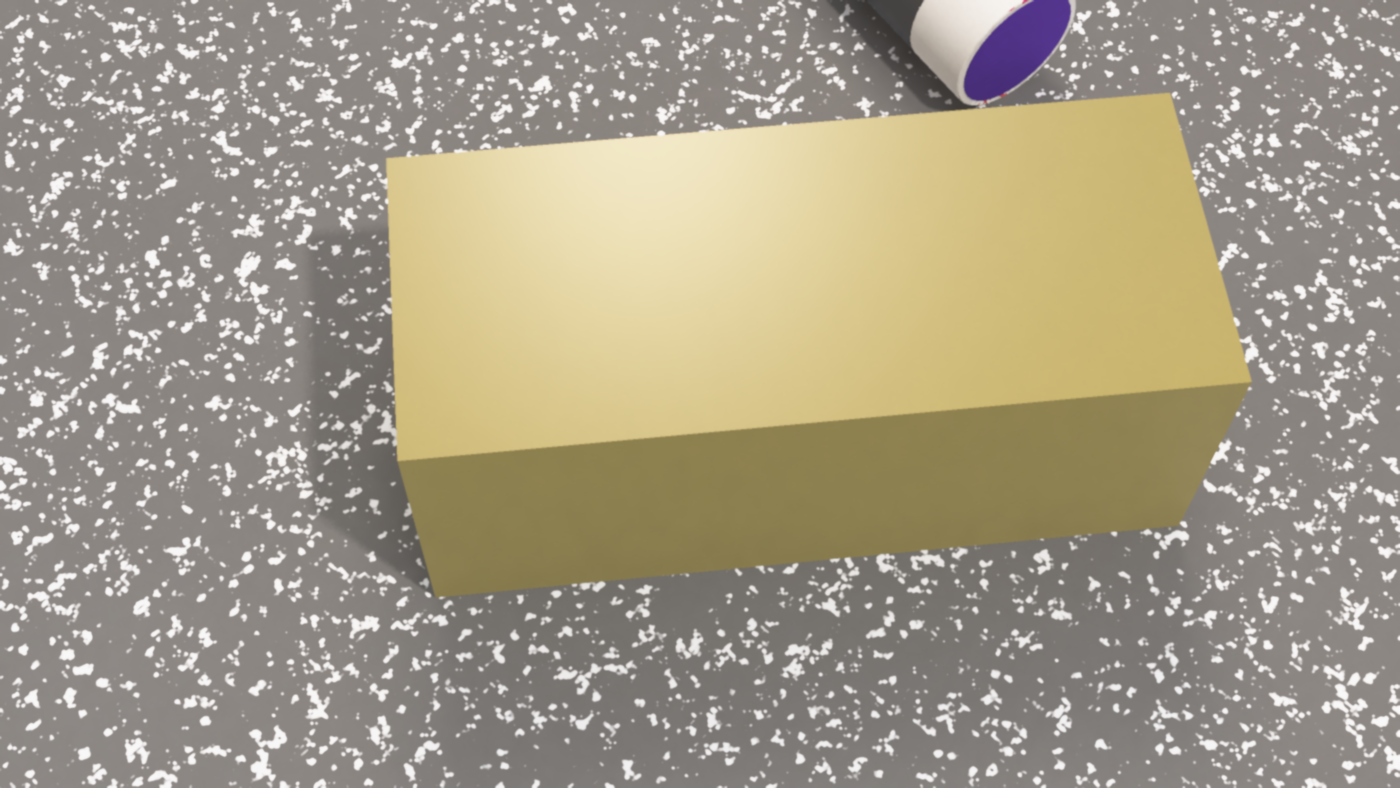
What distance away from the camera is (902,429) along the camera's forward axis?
0.885 feet

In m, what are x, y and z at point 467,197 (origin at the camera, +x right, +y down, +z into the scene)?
(-0.033, -0.028, 0.283)

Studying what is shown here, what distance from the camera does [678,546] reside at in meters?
0.29

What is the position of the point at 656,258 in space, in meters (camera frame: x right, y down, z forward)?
(-0.006, -0.019, 0.278)

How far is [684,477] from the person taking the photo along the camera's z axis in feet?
0.90

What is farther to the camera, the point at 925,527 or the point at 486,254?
the point at 925,527

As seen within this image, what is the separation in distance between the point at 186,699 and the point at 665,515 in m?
0.08

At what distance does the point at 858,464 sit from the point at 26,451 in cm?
13.5

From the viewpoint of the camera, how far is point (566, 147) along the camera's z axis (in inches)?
11.31

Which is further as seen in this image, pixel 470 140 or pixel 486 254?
pixel 470 140

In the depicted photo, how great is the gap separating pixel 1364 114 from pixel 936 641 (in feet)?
0.42

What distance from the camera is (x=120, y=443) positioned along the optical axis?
0.31m

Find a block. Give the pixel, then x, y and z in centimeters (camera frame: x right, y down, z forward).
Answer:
[804,342], at (1.4, -0.7, 27.1)

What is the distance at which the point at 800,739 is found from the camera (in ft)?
0.95

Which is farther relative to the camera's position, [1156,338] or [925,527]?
[925,527]

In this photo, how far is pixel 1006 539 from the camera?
30.6cm

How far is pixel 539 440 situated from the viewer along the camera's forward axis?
264 mm

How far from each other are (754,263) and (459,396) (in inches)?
1.80
